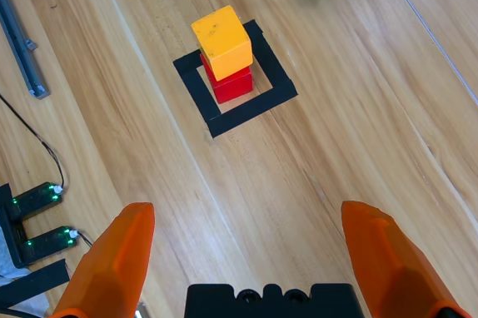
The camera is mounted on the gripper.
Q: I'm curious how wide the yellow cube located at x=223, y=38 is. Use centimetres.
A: roughly 4.0 centimetres
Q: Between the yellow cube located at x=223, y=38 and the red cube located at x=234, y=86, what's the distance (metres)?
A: roughly 0.057 metres
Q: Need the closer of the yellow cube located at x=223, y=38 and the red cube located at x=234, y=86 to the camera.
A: the yellow cube
